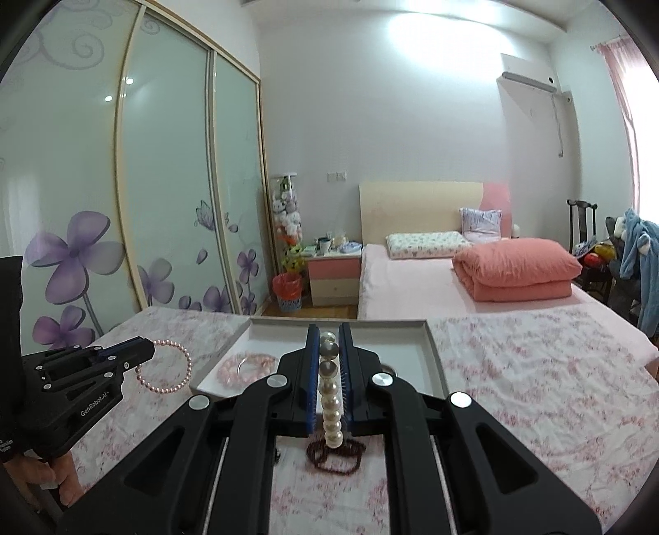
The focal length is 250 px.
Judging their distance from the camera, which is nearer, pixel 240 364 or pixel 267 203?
pixel 240 364

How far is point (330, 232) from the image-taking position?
2.37 metres

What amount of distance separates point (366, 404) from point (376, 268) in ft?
5.39

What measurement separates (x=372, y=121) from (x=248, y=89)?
118.5 centimetres

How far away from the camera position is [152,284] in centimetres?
100.1

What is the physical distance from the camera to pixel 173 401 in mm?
280

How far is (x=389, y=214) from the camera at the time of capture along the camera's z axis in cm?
216.3

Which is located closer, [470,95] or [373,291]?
[373,291]

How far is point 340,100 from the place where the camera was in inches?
78.45

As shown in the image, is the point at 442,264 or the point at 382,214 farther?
the point at 382,214

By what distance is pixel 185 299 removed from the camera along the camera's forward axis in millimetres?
1250

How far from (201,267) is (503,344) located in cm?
152.0

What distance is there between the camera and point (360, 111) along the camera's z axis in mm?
2002

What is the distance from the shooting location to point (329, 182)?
223.7cm

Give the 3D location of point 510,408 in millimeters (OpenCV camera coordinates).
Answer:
(224, 175, 218)

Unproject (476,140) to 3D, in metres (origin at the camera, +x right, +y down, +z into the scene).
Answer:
(1.387, -1.200, 1.886)

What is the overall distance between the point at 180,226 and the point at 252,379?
1.21m
